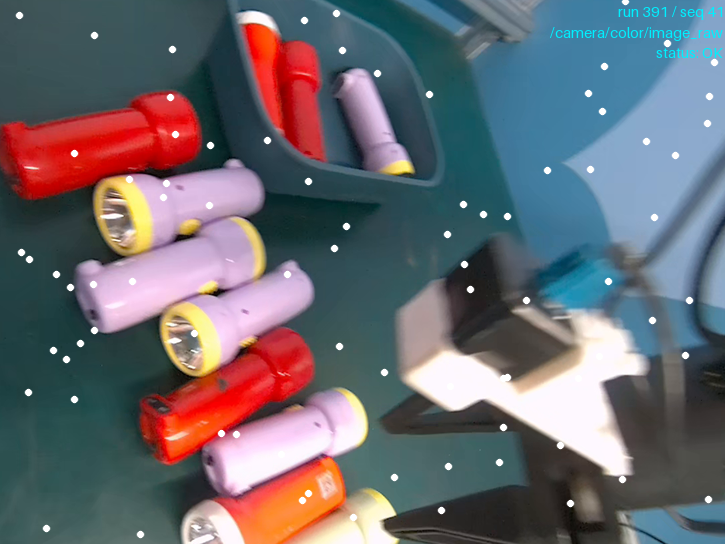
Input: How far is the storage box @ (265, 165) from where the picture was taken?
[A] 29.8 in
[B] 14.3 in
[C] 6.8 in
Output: [B] 14.3 in
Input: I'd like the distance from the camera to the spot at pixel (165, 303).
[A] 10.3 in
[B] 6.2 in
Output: [A] 10.3 in
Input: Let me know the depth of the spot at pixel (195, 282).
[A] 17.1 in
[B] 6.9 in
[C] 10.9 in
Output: [C] 10.9 in
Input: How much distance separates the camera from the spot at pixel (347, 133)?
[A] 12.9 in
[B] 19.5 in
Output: [B] 19.5 in
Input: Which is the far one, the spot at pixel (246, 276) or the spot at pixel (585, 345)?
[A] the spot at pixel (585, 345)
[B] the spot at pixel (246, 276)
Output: [B] the spot at pixel (246, 276)
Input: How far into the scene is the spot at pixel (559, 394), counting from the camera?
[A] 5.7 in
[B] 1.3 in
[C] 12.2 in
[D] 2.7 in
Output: [A] 5.7 in
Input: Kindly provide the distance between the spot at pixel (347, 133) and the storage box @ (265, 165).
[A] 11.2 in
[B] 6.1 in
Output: [B] 6.1 in
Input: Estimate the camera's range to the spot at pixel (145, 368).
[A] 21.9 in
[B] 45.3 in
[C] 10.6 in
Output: [C] 10.6 in
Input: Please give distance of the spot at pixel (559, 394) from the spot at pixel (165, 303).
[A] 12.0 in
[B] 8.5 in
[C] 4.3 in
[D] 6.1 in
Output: [B] 8.5 in
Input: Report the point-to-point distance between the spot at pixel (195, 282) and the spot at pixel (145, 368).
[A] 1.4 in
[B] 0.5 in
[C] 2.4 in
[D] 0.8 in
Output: [C] 2.4 in
